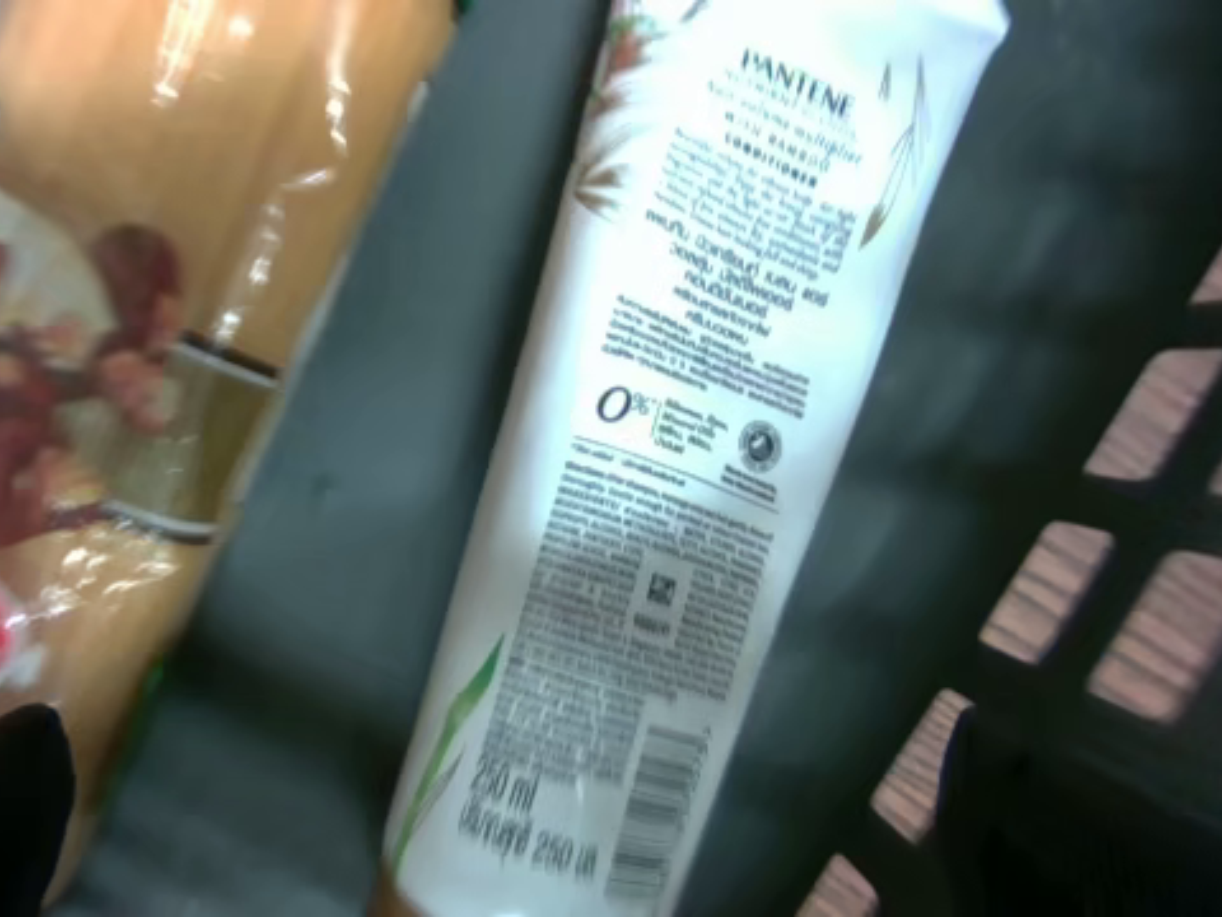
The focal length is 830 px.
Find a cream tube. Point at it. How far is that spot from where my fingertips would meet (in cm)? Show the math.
Where the fingertips would meet: pixel (485, 753), depth ≈ 9.5 cm
Cream tube: pixel (780, 105), depth ≈ 13.9 cm
Forward = object depth - fingertip depth = 13.9 - 9.5 = 4.4 cm
Right of the fingertips ≈ 5.0 cm
Down from the fingertips ≈ -9.4 cm
Total distance = sqrt(forward^2 + right^2 + down^2) = sqrt(4.4^2 + 5.0^2 + (-9.4)^2) = 11.5 cm
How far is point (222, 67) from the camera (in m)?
0.125
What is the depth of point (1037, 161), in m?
0.161
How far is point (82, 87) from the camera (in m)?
0.122
